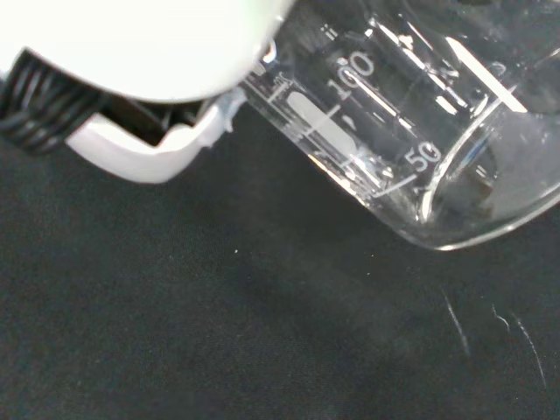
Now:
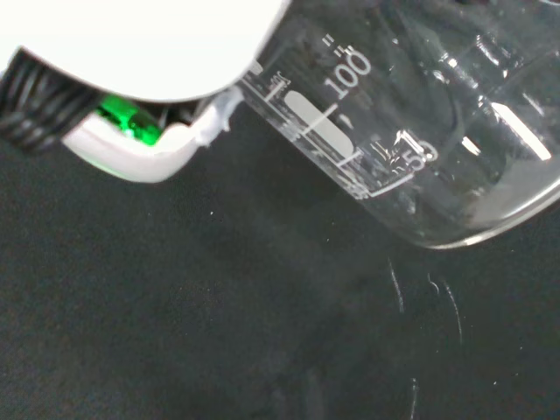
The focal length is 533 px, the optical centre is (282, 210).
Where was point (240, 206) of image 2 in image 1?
[266, 242]
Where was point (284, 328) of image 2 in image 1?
[328, 377]
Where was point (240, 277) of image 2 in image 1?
[272, 320]
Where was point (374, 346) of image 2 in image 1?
[439, 396]
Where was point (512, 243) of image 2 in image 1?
out of view
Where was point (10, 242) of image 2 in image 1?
[29, 295]
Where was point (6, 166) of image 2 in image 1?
[26, 218]
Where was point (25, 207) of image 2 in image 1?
[45, 258]
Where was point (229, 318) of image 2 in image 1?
[264, 367]
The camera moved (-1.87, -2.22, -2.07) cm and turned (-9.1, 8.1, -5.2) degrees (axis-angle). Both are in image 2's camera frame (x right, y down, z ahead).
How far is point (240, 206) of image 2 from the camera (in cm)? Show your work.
Same point in image 1: (266, 242)
Lens distortion: small
Without the rotation = (266, 242) rotated by (9.1, -8.1, 5.2) degrees = (190, 152)
Shift in y = 152 - 206 = -54 px
Pixels from centre = 152 - 210 = -58 px
Depth = (focal length × move down - pixels from centre × move ahead) / shift = (533 × (-2.22) - (-58) × (-2.07)) / (-54) = (-1183.26 - 120.06) / (-54) = -1303.32 / (-54) = 24.1 cm
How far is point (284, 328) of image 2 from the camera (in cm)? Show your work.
Same point in image 1: (328, 377)
Lens distortion: small
Without the rotation = (328, 377) rotated by (9.1, -8.1, 5.2) degrees = (241, 288)
Shift in x = 241 - 284 = -43 px
Pixels from centre = 241 - 282 = -41 px
Depth = (focal length × move right - pixels from centre × move ahead) / shift = (533 × (-1.87) - (-41) × (-2.07)) / (-43) = (-996.71 - 84.87) / (-43) = -1081.58 / (-43) = 25.2 cm
